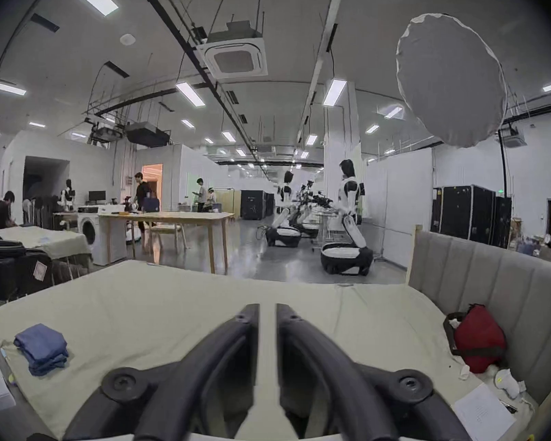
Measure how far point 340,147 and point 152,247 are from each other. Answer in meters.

That's roughly 5.68 meters.

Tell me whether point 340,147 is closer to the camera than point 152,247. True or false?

false

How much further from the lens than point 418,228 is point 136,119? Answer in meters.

It's 4.79 meters deeper.

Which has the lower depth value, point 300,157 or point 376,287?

It looks like point 376,287 is nearer.

